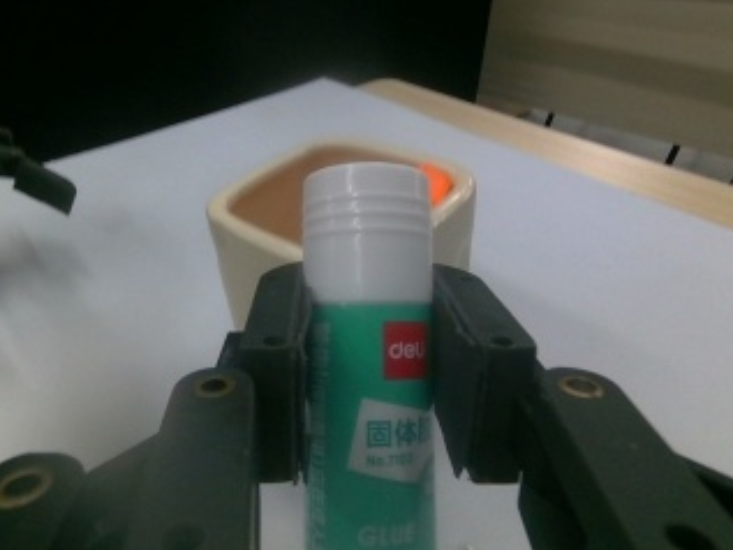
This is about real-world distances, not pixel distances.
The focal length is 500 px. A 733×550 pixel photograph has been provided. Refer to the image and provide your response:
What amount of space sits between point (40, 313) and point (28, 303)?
0.052 ft

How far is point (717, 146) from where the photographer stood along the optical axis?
1.326m

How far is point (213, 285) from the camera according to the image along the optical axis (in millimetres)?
313

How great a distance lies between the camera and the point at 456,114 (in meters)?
0.573

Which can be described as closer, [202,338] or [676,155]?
[202,338]

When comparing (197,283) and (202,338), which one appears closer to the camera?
(202,338)

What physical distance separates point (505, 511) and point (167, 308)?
0.213 metres

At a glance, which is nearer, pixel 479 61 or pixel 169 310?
pixel 169 310

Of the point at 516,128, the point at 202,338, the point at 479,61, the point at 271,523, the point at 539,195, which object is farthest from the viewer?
the point at 479,61

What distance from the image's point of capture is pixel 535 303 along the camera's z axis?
0.954 ft

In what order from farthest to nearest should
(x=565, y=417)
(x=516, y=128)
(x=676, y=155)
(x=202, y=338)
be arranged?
1. (x=676, y=155)
2. (x=516, y=128)
3. (x=202, y=338)
4. (x=565, y=417)

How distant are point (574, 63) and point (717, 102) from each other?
0.371 meters

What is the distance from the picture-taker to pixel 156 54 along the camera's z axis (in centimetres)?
87.4

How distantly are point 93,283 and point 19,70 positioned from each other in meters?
0.666

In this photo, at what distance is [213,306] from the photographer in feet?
0.974

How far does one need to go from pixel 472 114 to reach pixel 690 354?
382 millimetres

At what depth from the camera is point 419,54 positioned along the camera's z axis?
4.079 feet

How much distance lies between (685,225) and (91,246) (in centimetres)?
41.1

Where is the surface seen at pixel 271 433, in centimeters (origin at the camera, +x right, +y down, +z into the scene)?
(-1.4, 2.3, 7.2)

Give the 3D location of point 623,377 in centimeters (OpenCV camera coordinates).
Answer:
(12.1, 4.9, 24.9)

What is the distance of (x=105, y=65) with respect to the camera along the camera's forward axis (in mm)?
830

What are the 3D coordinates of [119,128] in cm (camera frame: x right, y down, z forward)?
(-45.7, -27.2, 88.8)

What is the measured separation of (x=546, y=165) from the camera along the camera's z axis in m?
0.422
